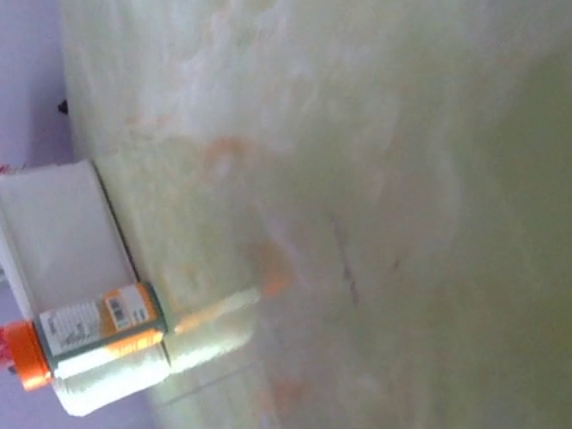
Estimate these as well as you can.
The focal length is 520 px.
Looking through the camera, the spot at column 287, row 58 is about 14.5 cm away.
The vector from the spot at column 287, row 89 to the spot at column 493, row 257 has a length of 7.9 cm.
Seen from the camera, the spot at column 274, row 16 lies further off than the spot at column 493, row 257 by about 4.8 cm.
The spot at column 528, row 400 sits 9.8 cm from the camera.
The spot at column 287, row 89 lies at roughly 15.0 cm from the camera.
